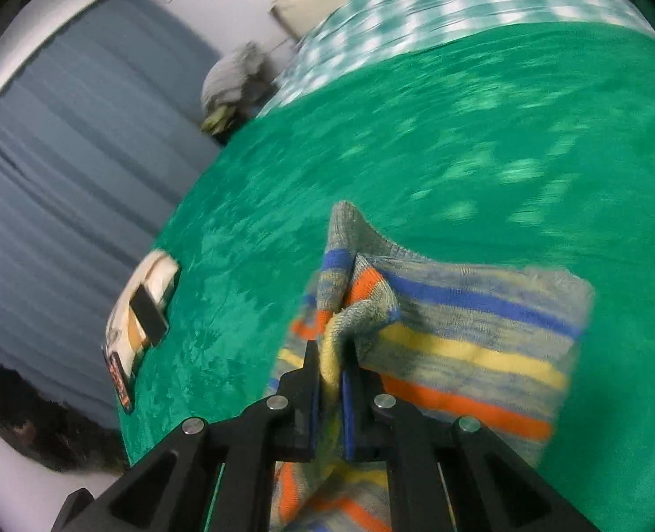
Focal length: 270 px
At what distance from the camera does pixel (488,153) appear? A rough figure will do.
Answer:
Approx. 22 centimetres.
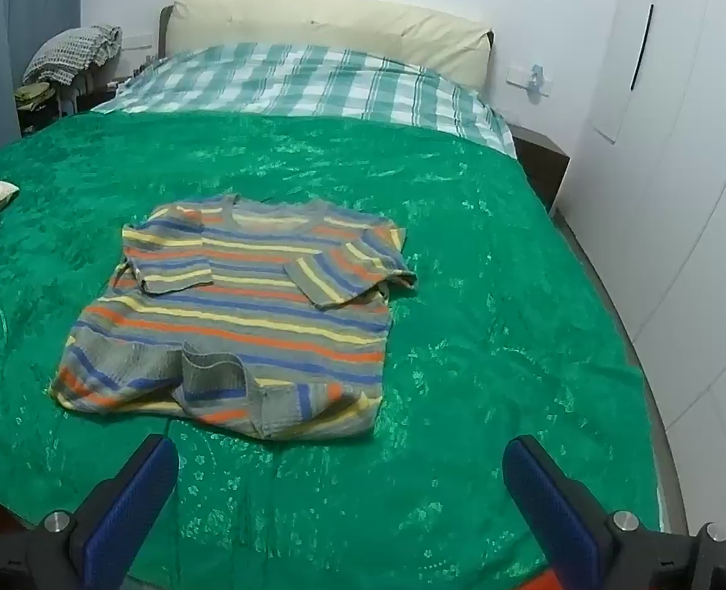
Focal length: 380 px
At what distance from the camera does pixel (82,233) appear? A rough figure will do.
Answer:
Approx. 51 centimetres.
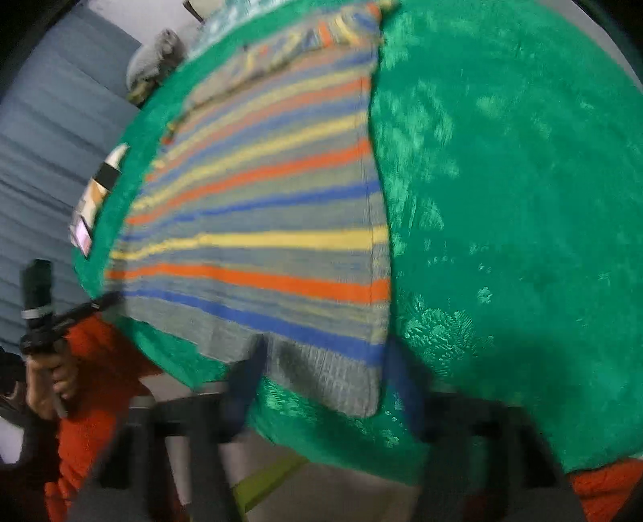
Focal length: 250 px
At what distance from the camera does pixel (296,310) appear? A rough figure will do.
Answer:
Approx. 12 centimetres.
